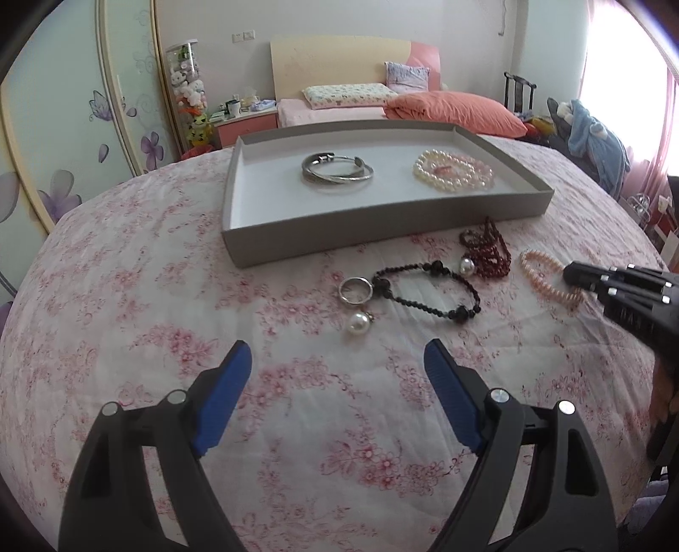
Input: Between the grey tray at (x=381, y=226) and the bed at (x=445, y=111), what's the distance?
Output: 118.5 centimeters
Input: Between the point at (x=147, y=172) and the loose pearl at (x=355, y=324), what's the distance?
Output: 170.1 centimeters
Input: Between the point at (x=311, y=359) and the nightstand at (x=250, y=123), what's the distance?
Output: 192.0 centimeters
Input: Between the point at (x=346, y=359) and the point at (x=310, y=347), what's the distance?
Output: 2.1 centimeters
Input: Between the point at (x=242, y=446) and the point at (x=358, y=391), what's the distance?
Output: 6.6 centimeters
